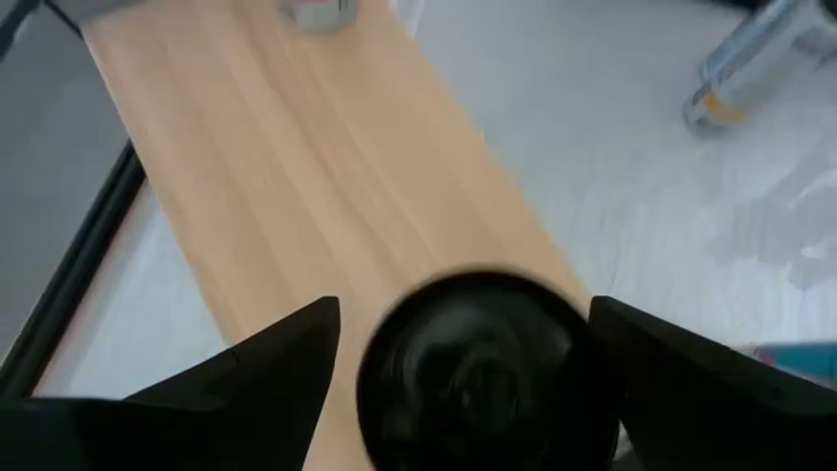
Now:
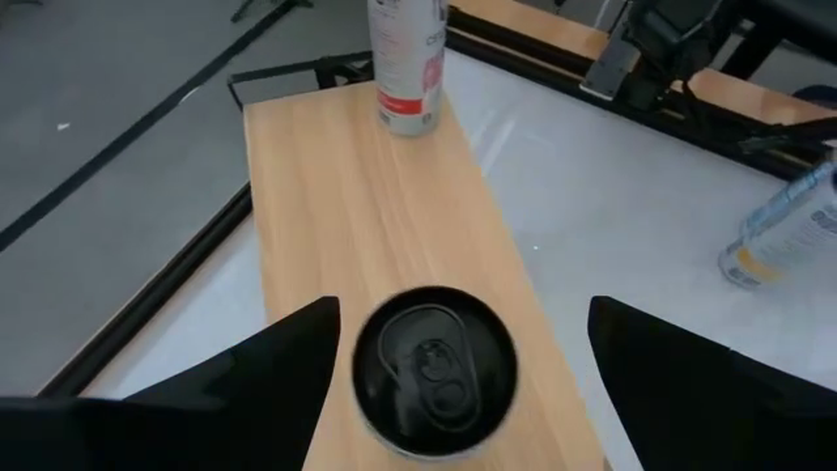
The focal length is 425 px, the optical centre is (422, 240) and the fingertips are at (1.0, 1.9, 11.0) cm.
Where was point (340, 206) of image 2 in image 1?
[262, 146]
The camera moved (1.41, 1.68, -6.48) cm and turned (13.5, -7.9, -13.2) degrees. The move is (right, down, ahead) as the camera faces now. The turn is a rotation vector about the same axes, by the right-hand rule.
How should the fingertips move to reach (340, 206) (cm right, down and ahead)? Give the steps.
In image 1: (262, 146)
Lens distortion: small
Without the rotation = (262, 146) rotated by (-13.5, 7.9, 13.2) degrees = (342, 223)
Shift in y = 223 − 206 = 17 px
Pixels from centre = 223 − 240 = -17 px
Depth = (focal length × move down − pixels from centre × move ahead) / shift = (425 × 1.68 − (-17) × (-6.48)) / 17 = (714 − 110.16) / 17 = 603.84 / 17 = 35.5 cm
Right of the camera = (x − centre x) × depth / focal length = (340 − 422) × 35.5 / 425 = -6.8 cm
Down from the camera = (y − centre y) × depth / focal length = (206 − 240) × 35.5 / 425 = -2.8 cm
From the fingertips = (right, down, depth) − fingertips = (-6.8, -2.8, 35.5) − (1.0, 1.9, 11.0) = (-7.8, -4.7, 24.5) cm
If I closed now, would that point be between the fingertips? no
